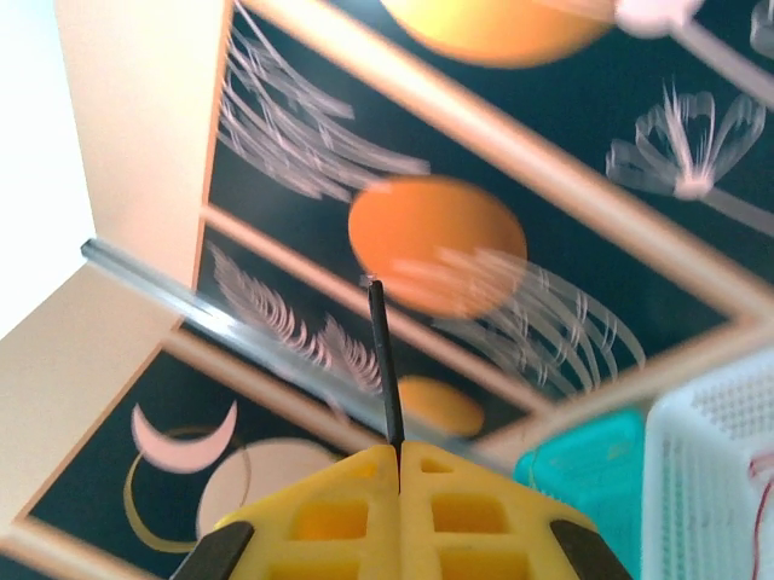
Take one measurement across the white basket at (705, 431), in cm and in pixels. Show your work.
Actual size ~ 11.9 cm
Edge pixels: (645, 464), (749, 464)
Size in pixels = 749 - 645 = 104 px
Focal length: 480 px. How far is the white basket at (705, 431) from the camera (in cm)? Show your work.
Depth = focal length * actual size / size in pixels = 480 * 11.9 / 104 = 54.9 cm
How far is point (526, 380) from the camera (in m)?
0.72
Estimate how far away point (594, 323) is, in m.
0.59
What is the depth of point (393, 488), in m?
0.07
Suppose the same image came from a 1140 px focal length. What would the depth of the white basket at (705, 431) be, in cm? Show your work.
Depth = focal length * actual size / size in pixels = 1140 * 11.9 / 104 = 130.4 cm
